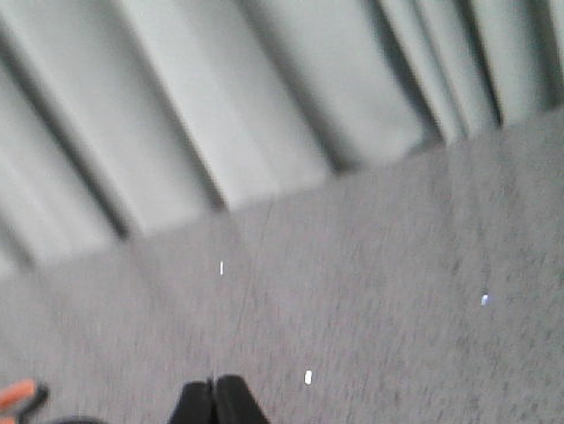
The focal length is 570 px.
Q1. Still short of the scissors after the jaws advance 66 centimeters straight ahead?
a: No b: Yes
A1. a

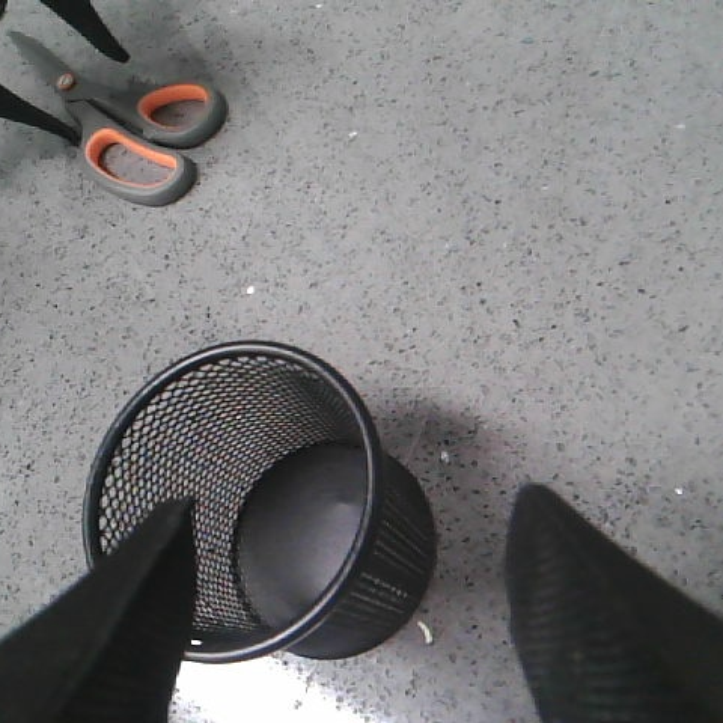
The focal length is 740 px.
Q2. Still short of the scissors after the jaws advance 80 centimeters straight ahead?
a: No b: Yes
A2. a

